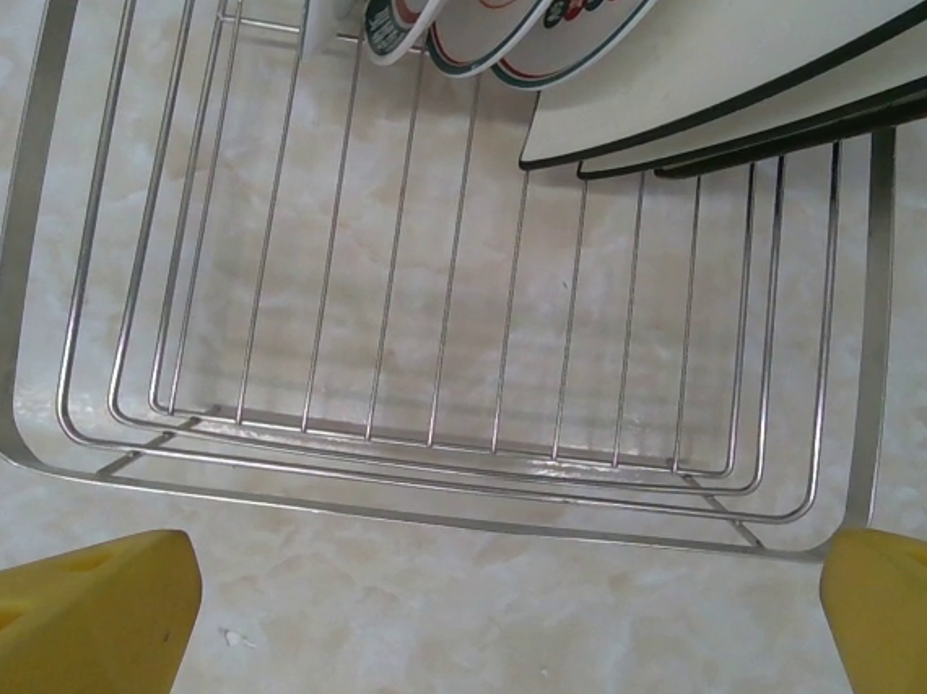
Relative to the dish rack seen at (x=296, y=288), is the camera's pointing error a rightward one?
yes
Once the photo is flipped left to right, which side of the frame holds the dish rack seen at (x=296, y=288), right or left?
right
